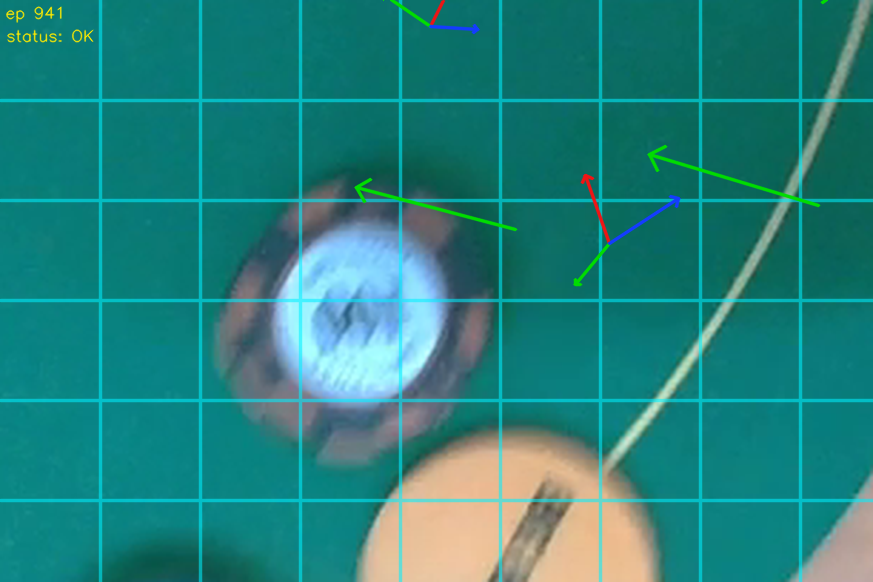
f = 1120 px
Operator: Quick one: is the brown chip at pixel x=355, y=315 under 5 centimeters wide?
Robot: yes
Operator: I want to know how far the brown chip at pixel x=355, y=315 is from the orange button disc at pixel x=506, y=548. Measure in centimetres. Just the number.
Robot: 4.6
